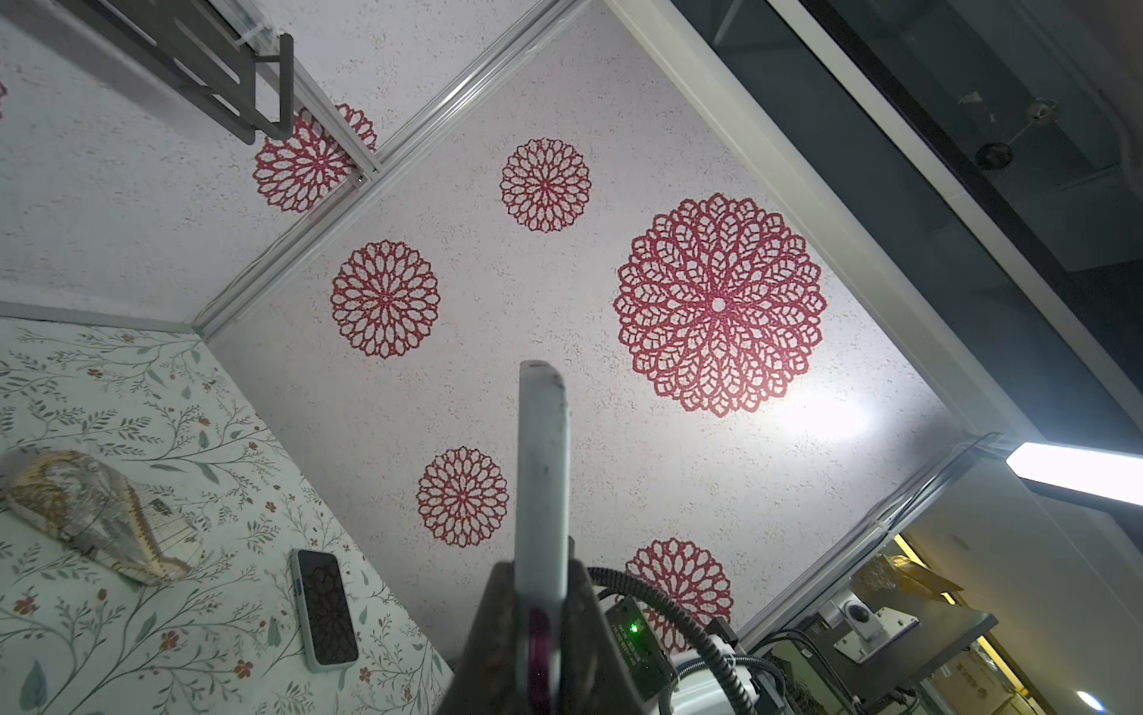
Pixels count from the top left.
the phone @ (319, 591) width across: 6.5 cm
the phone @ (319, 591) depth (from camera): 52.7 cm
